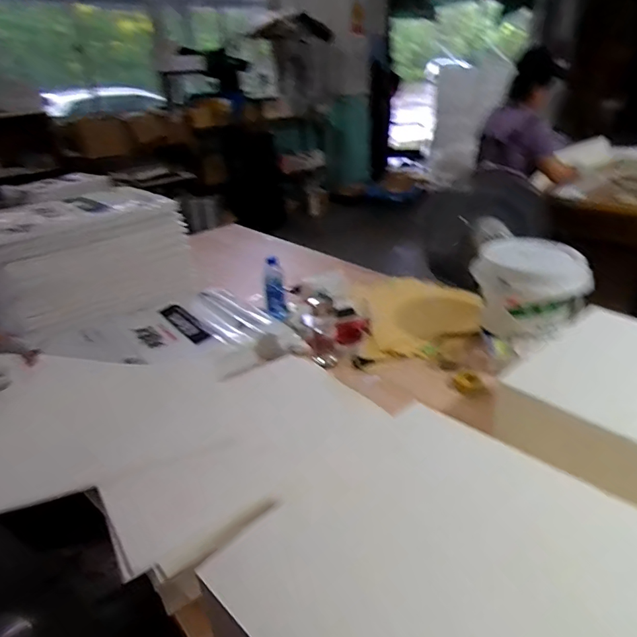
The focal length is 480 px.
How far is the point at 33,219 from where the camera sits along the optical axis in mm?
1363

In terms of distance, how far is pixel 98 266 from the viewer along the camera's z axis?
1465mm

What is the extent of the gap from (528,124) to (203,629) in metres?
2.311

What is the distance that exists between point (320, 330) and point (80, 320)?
741mm

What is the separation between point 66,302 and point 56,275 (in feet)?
0.279

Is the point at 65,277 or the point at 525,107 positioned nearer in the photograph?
the point at 65,277

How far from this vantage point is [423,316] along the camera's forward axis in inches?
65.67

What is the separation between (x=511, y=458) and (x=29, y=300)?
4.394ft

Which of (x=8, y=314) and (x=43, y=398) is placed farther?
(x=8, y=314)

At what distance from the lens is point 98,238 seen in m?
1.463

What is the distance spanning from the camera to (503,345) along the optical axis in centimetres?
123.9

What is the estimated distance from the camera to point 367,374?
48.49 inches

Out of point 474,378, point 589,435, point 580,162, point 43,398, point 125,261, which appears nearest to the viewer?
point 589,435

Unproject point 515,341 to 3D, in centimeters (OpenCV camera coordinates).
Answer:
(51.0, 6.1, 124.1)

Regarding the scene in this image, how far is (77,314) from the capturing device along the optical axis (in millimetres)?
1447

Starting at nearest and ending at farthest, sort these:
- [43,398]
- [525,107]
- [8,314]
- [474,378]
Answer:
[43,398], [474,378], [8,314], [525,107]

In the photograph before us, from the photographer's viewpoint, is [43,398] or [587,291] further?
[587,291]

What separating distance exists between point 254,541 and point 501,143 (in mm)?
2358

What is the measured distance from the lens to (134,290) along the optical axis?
60.35 inches

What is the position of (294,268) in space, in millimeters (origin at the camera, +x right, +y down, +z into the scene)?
(-111, -229, 2202)

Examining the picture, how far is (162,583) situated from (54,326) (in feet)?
3.168

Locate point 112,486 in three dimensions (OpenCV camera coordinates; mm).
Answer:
(-370, 303, 864)

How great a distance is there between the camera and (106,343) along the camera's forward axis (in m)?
1.403
